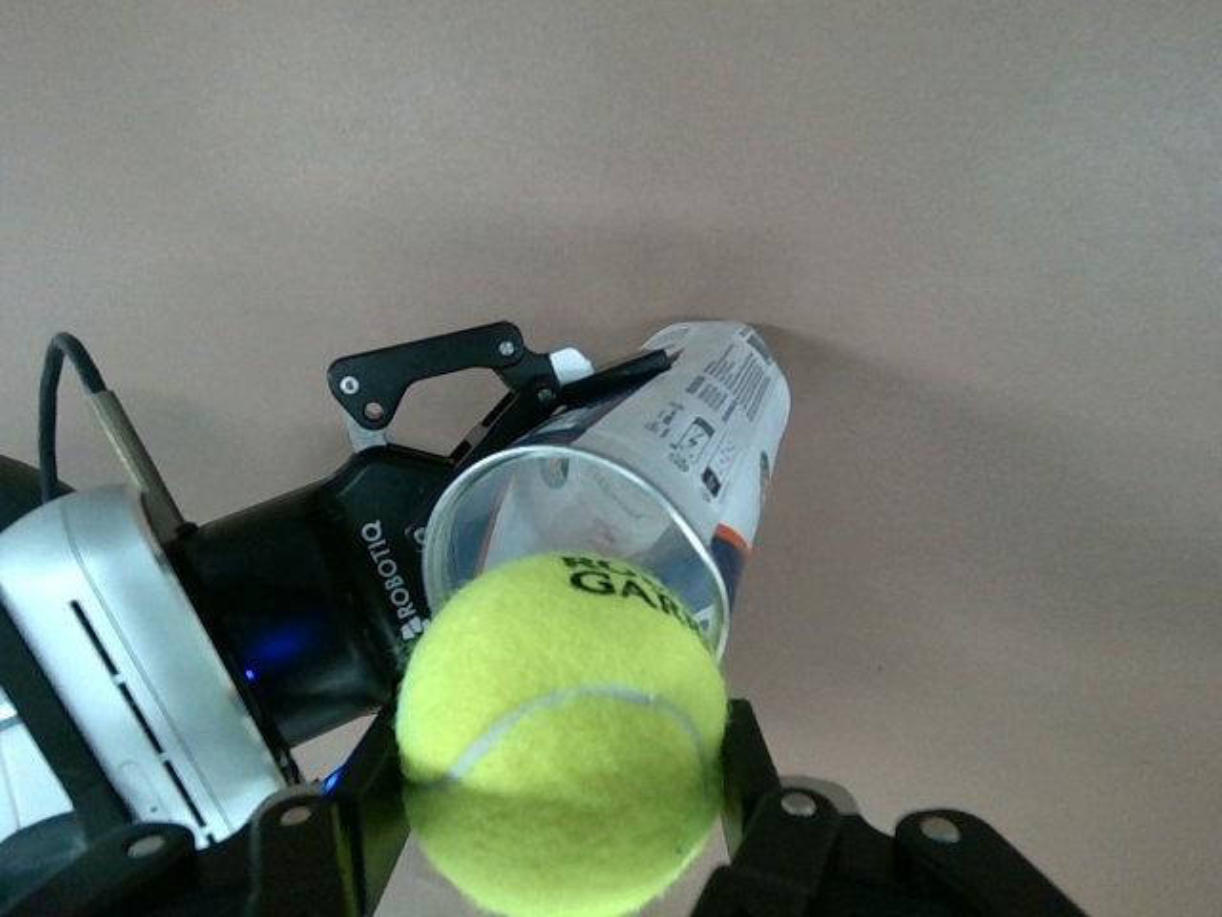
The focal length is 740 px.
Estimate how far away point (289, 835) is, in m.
0.107
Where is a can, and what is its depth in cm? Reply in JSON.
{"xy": [652, 476], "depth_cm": 16.0}
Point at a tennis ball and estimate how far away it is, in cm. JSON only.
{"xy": [562, 711], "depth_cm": 11.8}
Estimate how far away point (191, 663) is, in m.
0.133
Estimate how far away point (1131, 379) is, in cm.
30.4
